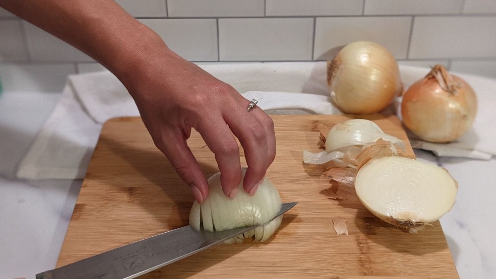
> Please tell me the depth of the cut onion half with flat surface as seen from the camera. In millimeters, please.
661
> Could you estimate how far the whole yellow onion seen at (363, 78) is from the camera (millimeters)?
792
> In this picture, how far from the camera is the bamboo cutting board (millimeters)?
663
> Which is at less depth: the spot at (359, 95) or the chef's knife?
chef's knife
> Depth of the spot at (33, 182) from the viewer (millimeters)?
782
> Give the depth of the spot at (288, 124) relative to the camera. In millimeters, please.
812
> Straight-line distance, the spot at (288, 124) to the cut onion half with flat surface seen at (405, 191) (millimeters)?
192
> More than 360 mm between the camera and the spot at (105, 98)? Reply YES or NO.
YES.
